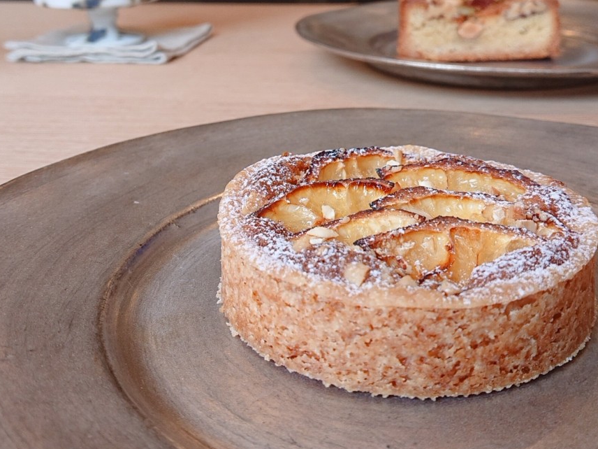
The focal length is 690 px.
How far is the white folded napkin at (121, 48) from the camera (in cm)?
42.0
